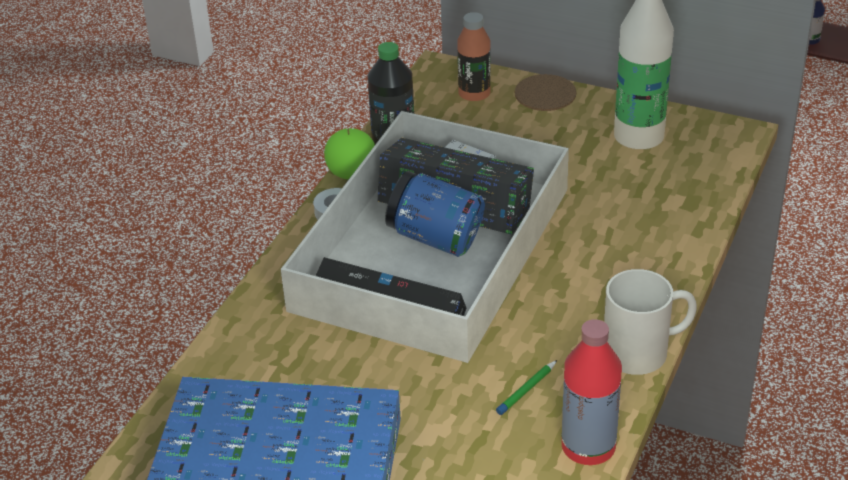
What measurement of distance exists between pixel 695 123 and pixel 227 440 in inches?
36.66

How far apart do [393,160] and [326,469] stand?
1.760 ft

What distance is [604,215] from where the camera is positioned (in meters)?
2.04

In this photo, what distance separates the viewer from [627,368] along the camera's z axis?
1.79 m

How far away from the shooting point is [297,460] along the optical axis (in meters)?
1.64

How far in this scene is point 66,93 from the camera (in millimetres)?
3811

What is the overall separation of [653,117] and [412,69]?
1.414 ft

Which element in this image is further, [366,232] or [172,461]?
[366,232]

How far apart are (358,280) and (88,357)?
1.33 m

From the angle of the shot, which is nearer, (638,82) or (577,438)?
(577,438)

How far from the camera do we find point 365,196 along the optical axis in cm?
206.2

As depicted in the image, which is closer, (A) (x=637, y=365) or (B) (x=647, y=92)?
(A) (x=637, y=365)

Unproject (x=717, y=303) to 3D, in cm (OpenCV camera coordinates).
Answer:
(52.7, 11.4, 258.9)

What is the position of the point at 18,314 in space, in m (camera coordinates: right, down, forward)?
(-0.887, 0.163, 3.152)

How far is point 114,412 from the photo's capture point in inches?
114.82

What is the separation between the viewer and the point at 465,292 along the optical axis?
1.92 metres

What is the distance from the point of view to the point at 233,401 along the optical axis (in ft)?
5.63

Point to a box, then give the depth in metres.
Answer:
[466,173], 1.977 metres
